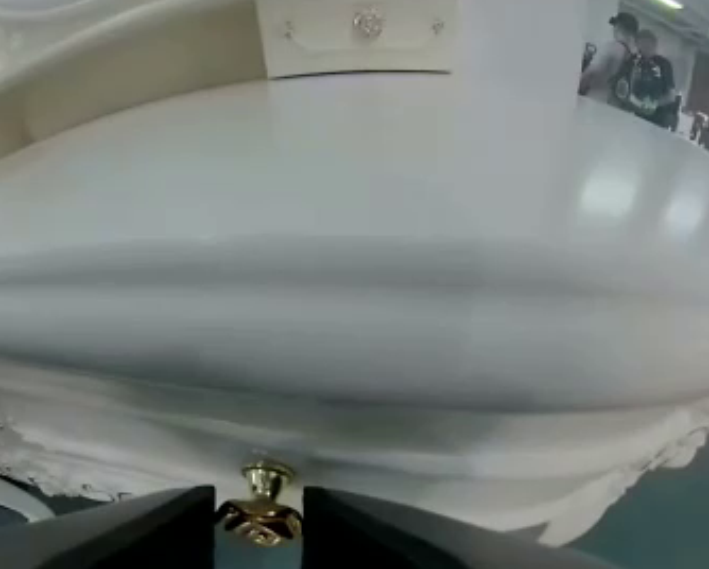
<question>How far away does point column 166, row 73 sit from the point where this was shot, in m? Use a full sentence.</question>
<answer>The distance between the lens and point column 166, row 73 is 0.275 meters.</answer>
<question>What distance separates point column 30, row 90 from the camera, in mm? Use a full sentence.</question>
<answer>In this image, the depth of point column 30, row 90 is roughly 226 millimeters.</answer>
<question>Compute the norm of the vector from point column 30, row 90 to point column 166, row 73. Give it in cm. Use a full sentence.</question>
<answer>Going straight from point column 30, row 90 to point column 166, row 73 covers 16.9 centimeters.</answer>
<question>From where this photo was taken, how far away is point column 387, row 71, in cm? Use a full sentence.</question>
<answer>From the viewpoint of this photo, point column 387, row 71 is 27.5 centimeters away.</answer>
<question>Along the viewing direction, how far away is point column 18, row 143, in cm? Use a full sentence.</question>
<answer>The distance from the camera to point column 18, row 143 is 26.5 centimeters.</answer>
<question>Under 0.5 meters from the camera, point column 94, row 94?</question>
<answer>yes</answer>
